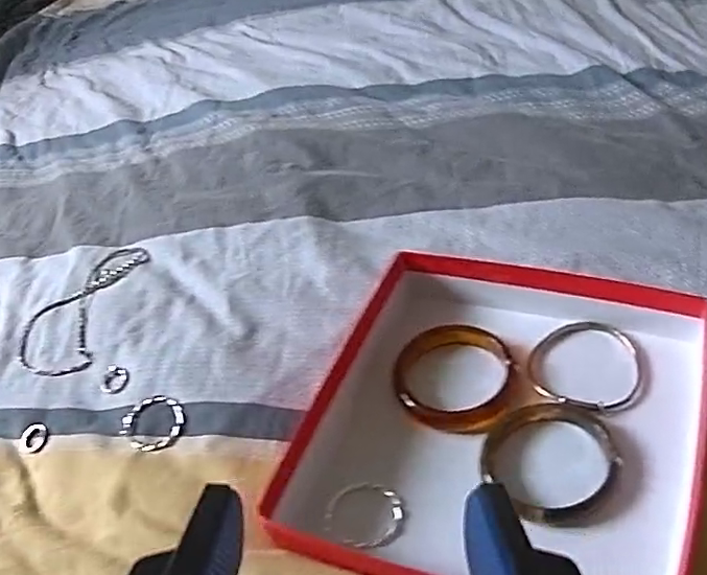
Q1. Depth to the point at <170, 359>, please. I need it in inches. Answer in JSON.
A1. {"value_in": 17}

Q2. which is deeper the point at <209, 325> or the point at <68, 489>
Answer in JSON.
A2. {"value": "point at <209, 325>"}

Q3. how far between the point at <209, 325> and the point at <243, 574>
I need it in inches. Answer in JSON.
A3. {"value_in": 8}

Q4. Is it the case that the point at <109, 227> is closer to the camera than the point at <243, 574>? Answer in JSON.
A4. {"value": false}

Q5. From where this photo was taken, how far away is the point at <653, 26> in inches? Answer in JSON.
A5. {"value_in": 30}

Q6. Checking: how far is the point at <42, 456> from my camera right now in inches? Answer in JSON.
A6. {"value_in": 15}

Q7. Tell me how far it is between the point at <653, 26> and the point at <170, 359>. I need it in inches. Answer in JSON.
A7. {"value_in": 30}

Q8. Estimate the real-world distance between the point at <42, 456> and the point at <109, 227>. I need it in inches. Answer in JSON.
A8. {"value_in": 10}

